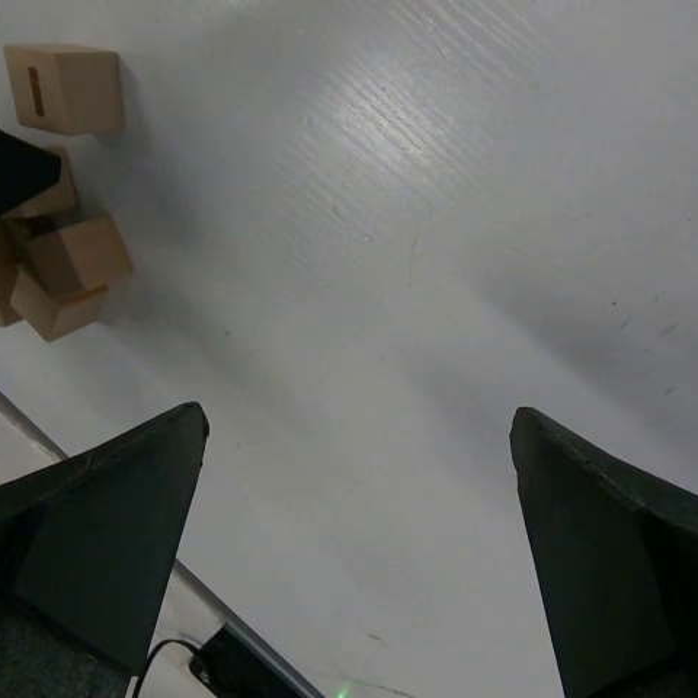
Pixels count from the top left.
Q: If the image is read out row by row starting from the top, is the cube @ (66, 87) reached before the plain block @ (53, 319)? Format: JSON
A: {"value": "yes"}
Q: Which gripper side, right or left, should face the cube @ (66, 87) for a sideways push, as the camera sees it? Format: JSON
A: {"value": "left"}
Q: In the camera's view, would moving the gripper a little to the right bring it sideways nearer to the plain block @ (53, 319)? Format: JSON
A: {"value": "no"}
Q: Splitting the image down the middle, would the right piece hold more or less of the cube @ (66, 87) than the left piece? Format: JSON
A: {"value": "less"}
